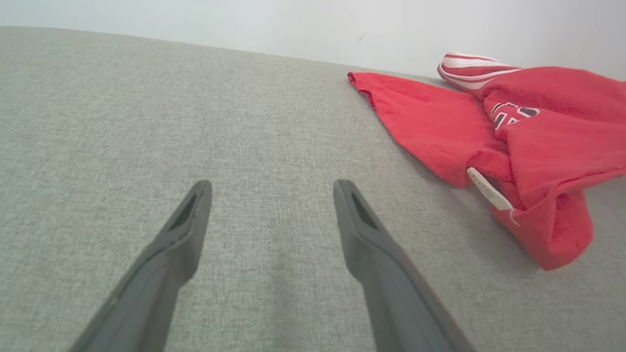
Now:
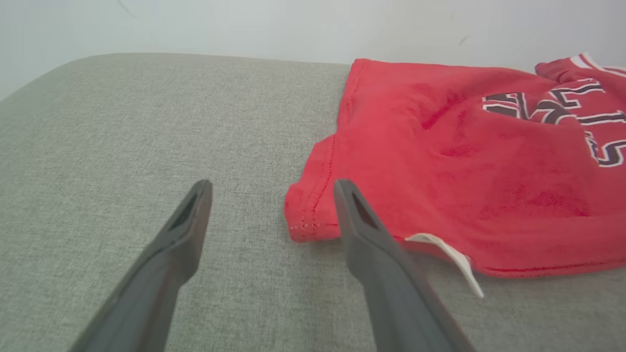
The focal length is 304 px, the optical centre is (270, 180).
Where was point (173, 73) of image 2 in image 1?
[58, 47]
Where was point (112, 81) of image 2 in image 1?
out of view
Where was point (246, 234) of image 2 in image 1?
[107, 195]
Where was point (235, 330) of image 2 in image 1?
[82, 280]
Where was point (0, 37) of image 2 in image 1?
out of view
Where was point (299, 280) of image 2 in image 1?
[154, 233]
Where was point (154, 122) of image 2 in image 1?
[26, 92]
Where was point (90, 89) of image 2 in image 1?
out of view
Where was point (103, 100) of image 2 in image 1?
out of view
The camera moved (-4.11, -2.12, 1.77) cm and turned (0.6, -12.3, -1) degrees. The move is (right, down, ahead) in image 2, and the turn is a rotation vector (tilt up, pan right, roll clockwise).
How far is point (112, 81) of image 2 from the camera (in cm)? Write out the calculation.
Same point in image 1: out of view, so can't triangulate
Estimated depth ~ 31.1 cm
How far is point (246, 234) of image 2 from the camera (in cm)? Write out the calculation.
Same point in image 1: (107, 195)
Lens distortion: small
With the camera's turn undone = (107, 195) rotated by (-0.6, 12.3, 1) degrees = (183, 195)
Shift in x = 183 - 246 = -63 px
Pixels from centre = 183 - 270 = -87 px
Depth = (focal length * move right - pixels from centre * move ahead) / shift = (304 * (-4.11) - (-87) * 1.77) / (-63) = (-1249.44 - (-153.99)) / (-63) = -1095.45 / (-63) = 17.4 cm
